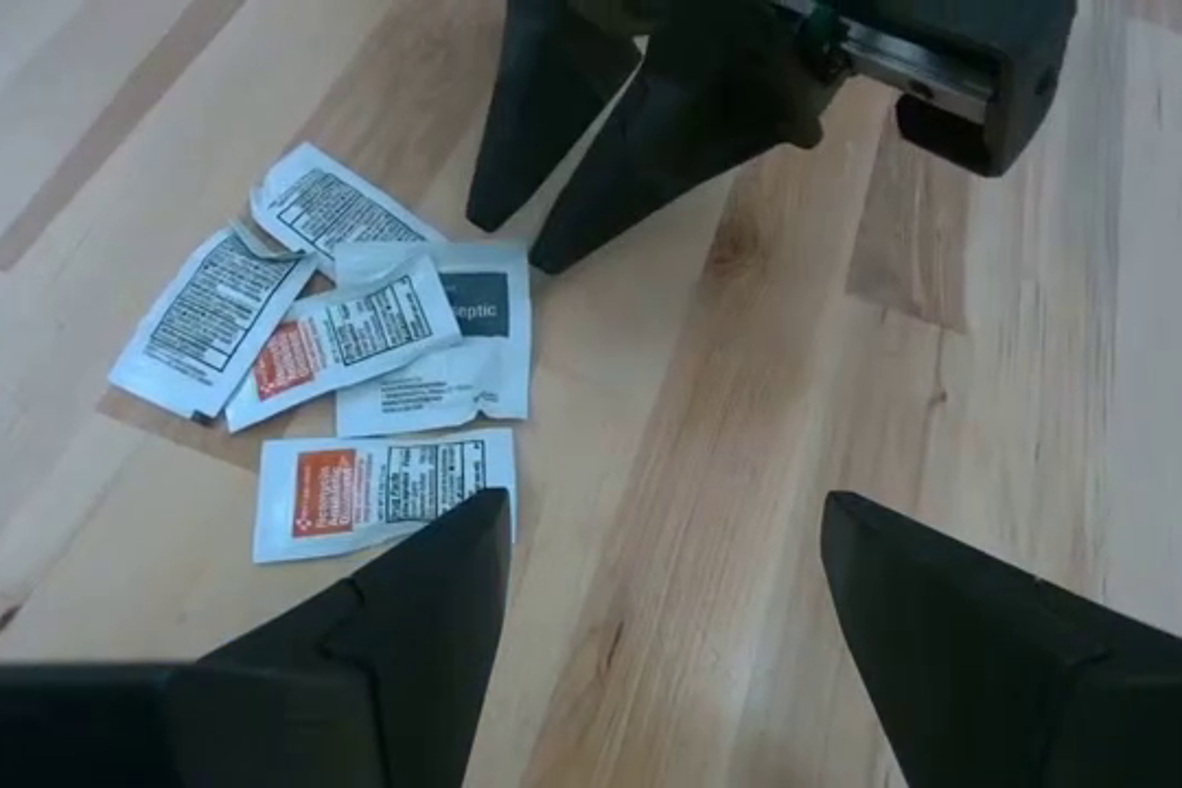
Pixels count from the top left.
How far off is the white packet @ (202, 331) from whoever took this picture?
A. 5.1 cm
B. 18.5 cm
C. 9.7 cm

B

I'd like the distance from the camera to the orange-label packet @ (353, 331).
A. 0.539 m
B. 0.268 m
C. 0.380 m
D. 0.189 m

D

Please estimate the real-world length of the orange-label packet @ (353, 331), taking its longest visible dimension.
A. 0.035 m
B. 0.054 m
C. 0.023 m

B

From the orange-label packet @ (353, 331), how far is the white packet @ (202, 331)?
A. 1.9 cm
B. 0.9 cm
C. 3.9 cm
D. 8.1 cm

C

